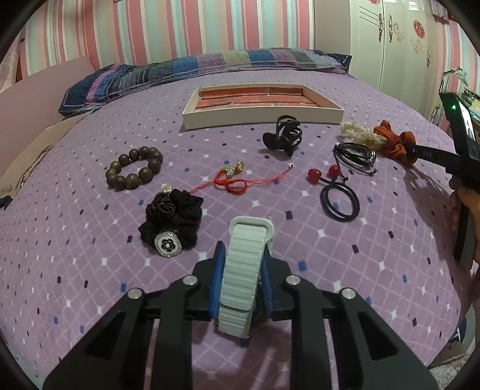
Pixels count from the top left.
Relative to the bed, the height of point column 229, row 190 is 0.000 m.
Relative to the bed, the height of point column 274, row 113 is 0.015 m.
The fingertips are 0.021 m off the bed.
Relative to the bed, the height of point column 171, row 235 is 0.017 m.
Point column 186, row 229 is 0.015 m above the bed.
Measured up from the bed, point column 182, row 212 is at 0.022 m.
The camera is 0.138 m above the bed.
